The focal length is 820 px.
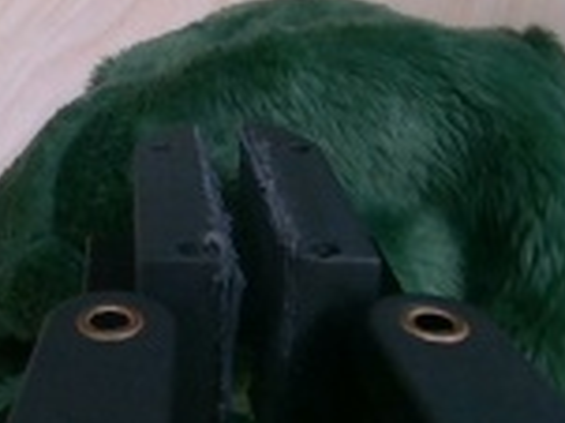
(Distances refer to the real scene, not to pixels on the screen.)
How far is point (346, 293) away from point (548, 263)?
1.33 inches

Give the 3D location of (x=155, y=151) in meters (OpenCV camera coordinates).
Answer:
(-0.015, -0.007, 0.092)

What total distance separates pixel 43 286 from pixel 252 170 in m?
0.032

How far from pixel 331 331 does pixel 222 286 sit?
0.036 feet

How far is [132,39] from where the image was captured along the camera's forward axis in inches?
10.11

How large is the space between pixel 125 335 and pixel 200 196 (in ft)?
0.070

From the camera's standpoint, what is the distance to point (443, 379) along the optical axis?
68 mm

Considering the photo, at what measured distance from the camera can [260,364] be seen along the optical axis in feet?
0.279

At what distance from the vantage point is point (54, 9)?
0.837 feet

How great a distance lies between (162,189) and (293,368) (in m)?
0.023

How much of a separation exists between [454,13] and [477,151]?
20.8cm

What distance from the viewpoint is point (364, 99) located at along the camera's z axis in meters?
0.106

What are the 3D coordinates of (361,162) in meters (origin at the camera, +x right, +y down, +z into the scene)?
(0.009, -0.006, 0.104)

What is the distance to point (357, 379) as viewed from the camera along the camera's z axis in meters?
0.079

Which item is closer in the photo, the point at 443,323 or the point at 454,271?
the point at 443,323

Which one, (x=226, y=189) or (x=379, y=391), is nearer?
(x=379, y=391)

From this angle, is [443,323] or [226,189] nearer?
[443,323]

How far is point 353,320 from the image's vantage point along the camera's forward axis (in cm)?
7.9

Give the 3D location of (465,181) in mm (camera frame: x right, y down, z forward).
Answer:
(22, -4, 105)

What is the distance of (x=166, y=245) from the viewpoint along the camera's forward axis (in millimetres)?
77

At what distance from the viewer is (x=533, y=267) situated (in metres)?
0.102
